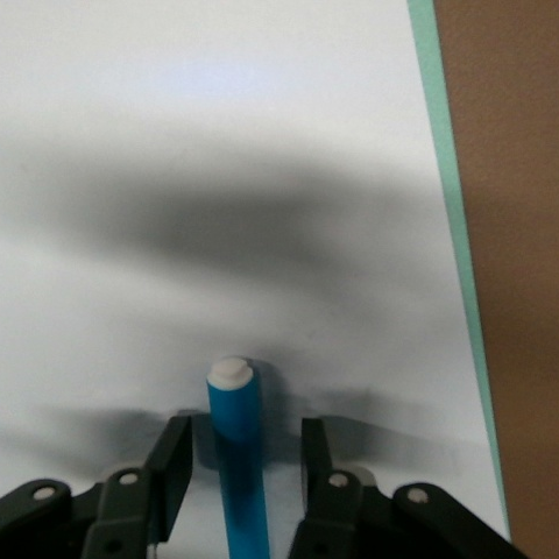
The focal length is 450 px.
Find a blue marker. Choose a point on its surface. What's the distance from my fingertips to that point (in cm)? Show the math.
Where the fingertips would meet: at (249, 445), depth ≈ 16.4 cm
Blue marker: at (233, 383), depth ≈ 14.5 cm
Ahead = object depth - fingertip depth = 14.5 - 16.4 = -1.9 cm
Right of the fingertips ≈ -0.4 cm
Down from the fingertips ≈ -2.7 cm
Straight-line distance = √(ahead² + right² + down²) = √((-1.9)² + (-0.4)² + (-2.7)²) = 3.3 cm
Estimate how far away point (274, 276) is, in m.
0.149
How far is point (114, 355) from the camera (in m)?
0.156
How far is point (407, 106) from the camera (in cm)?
13.7
